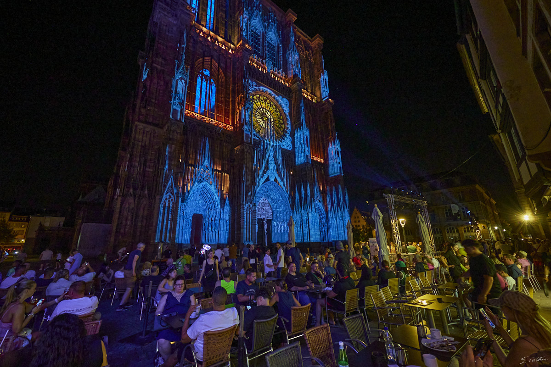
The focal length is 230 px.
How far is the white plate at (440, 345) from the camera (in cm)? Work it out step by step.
Edge pixels: (422, 339), (459, 343)
Real size ≈ 40.7 cm
Size in pixels = sqrt((459 - 422)^2 + (343 - 339)^2) = 37 px
Depth = focal length * real size / size in pixels = 230 * 40.7 / 37 = 253.0 cm
